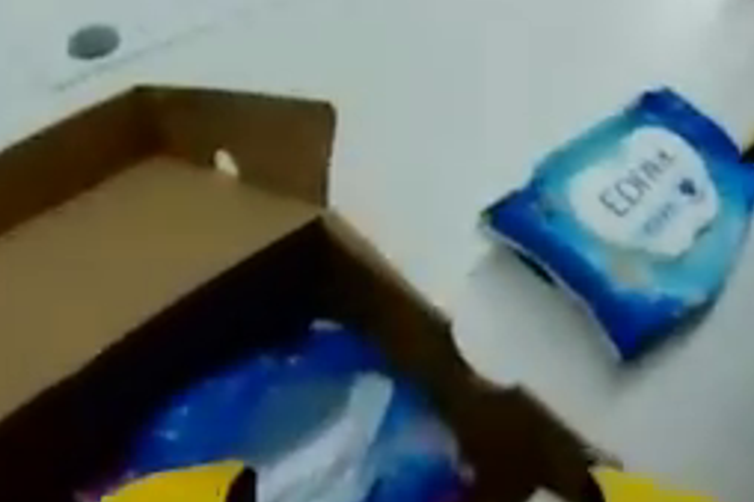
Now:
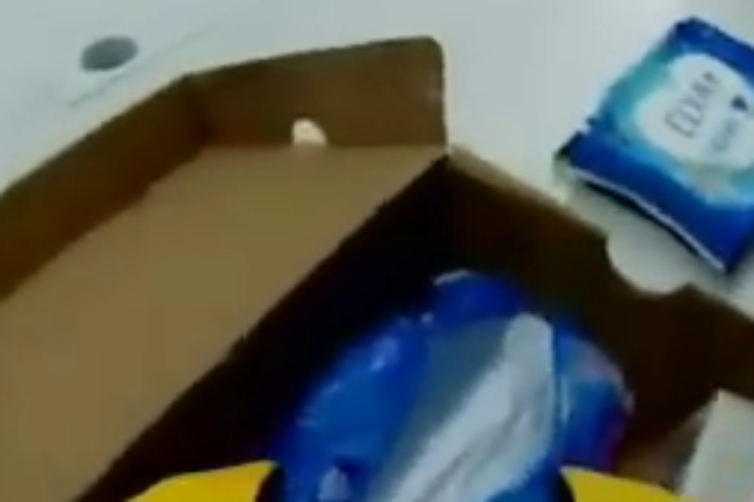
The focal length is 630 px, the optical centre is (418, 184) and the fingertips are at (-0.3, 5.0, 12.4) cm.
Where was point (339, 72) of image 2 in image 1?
[256, 116]
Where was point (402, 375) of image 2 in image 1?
[238, 412]
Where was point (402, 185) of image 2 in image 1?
[277, 237]
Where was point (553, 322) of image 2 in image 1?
[399, 388]
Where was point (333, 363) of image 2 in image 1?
[196, 385]
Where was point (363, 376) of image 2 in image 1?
[212, 404]
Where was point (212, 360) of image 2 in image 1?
[78, 364]
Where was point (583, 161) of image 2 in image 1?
[505, 226]
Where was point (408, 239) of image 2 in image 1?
[282, 284]
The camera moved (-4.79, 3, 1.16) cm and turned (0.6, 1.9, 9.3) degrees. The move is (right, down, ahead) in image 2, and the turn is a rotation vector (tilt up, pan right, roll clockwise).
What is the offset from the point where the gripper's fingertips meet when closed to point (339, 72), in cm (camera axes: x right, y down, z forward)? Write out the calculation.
Match in image 1: (256, 116)
Lens distortion: small
Corrected for the turn = (256, 116) rotated by (-0.6, -1.9, -9.3) degrees = (225, 151)
Shift in x = 225 - 339 = -114 px
Pixels from centre = 225 - 418 = -193 px
Depth = (focal length * move right - pixels from centre * move ahead) / shift = (630 * (-4.79) - (-193) * 1.16) / (-114) = (-3017.7 - (-223.88)) / (-114) = -2793.82 / (-114) = 24.5 cm
Right of the camera = (x - centre x) * depth / focal length = (339 - 418) * 24.5 / 630 = -3.1 cm
Down from the camera = (y - centre y) * depth / focal length = (72 - 184) * 24.5 / 630 = -4.4 cm
From the fingertips = (right, down, depth) - fingertips = (-3.1, -4.4, 24.5) - (-0.3, 5.0, 12.4) = (-2.8, -9.4, 12.1) cm
Would the fingertips close on that exact spot? no
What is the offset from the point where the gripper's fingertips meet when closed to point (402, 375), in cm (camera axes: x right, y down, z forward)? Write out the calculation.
Match in image 1: (238, 412)
Lens distortion: significant, but it mostly cancels in the depth
Corrected for the turn = (238, 412) rotated by (-0.6, -1.9, -9.3) degrees = (255, 450)
Shift in x = 255 - 402 = -147 px
Pixels from centre = 255 - 418 = -163 px
Depth = (focal length * move right - pixels from centre * move ahead) / shift = (630 * (-4.79) - (-163) * 1.16) / (-147) = (-3017.7 - (-189.08)) / (-147) = -2828.62 / (-147) = 19.2 cm
Right of the camera = (x - centre x) * depth / focal length = (402 - 418) * 19.2 / 630 = -0.5 cm
Down from the camera = (y - centre y) * depth / focal length = (375 - 184) * 19.2 / 630 = 5.8 cm
From the fingertips = (right, down, depth) - fingertips = (-0.5, 5.8, 19.2) - (-0.3, 5.0, 12.4) = (-0.2, 0.8, 6.8) cm
Would the fingertips close on that exact spot? no
